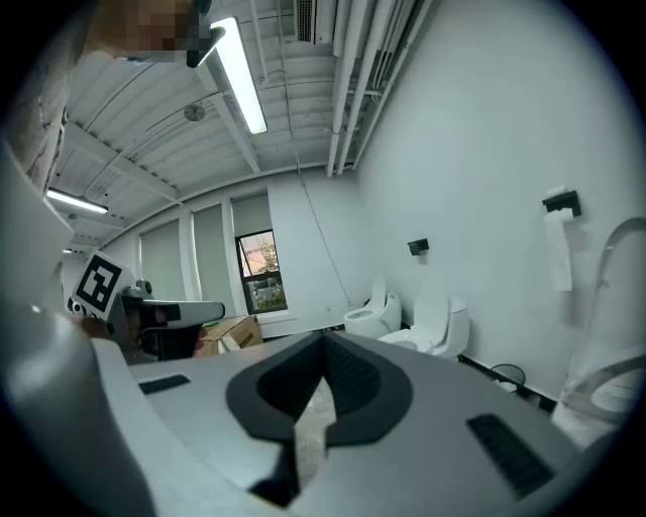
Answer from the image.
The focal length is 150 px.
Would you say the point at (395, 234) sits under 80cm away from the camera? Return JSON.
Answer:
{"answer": false}
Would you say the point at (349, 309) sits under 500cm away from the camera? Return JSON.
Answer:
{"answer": true}
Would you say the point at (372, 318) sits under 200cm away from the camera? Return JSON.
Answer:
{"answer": true}
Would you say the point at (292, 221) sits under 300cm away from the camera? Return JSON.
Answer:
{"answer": true}
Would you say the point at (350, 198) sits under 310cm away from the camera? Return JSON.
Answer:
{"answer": true}
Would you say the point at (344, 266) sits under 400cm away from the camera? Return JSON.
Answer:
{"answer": true}
